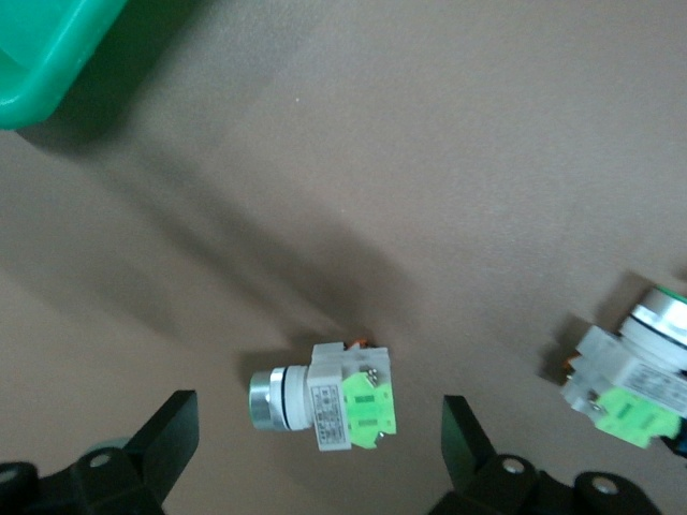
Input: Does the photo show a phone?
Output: No
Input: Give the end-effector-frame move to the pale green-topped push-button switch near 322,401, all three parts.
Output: 0.0 cm right, 0.3 cm up and 0.9 cm forward
